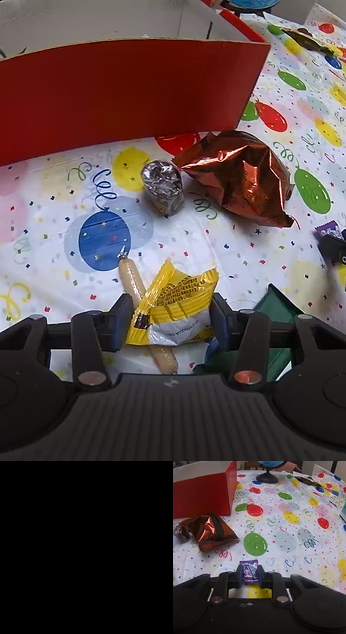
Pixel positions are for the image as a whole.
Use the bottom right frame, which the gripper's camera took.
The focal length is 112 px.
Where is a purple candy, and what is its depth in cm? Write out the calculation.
Pixel: (249, 570)
Endpoints: (248, 560), (249, 583)
Size in pixels = √((249 − 248)² + (583 − 560)²) = 23 px
True size ≈ 3.1 cm
Depth = focal length × true size ÷ size in pixels = 112 × 3.1 ÷ 23 = 15.1 cm
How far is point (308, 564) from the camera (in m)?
0.179
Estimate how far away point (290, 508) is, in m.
0.285
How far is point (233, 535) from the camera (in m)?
0.195
